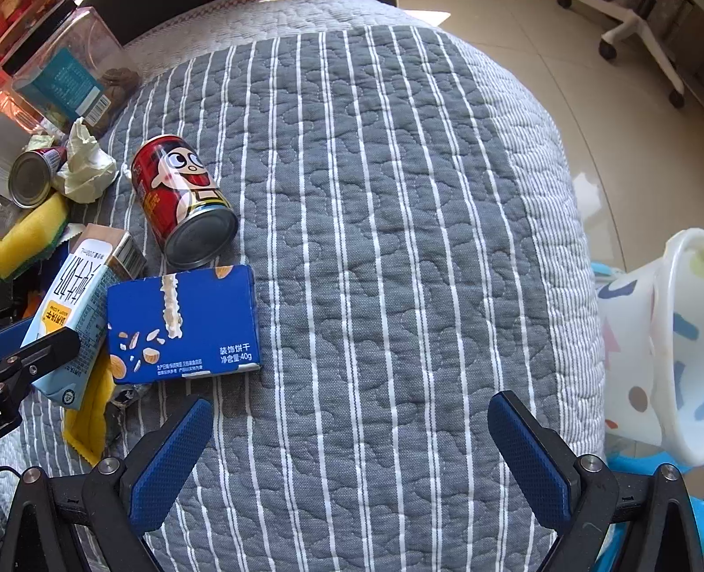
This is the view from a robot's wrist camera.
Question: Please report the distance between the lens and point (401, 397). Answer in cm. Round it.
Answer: I'd estimate 17 cm.

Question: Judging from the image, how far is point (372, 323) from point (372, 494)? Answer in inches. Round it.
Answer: I'd say 4 in.

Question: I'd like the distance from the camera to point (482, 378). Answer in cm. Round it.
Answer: The camera is 17 cm from point (482, 378).

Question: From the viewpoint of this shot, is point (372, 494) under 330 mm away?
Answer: Yes.

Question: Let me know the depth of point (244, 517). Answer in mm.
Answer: The depth is 157 mm.

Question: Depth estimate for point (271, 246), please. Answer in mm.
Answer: 187 mm, roughly.

